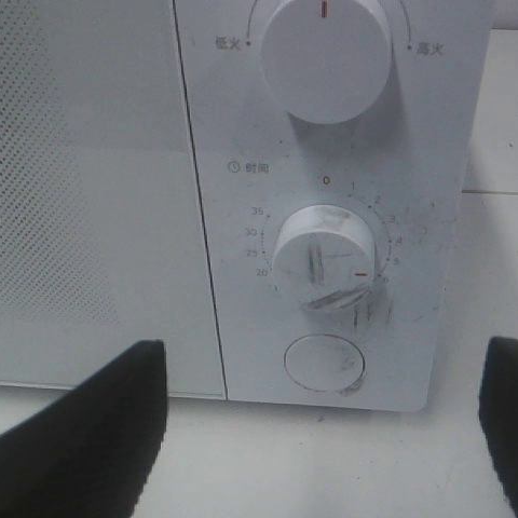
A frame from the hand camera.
Toward the round button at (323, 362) in the image: is the microwave at (220, 178) moved up or down?
down

To reach the round button, does the microwave at (220, 178) need to go left or right, judging by the image?
right

Is the round button over 4.6 centimetres wide? (Y/N)
N

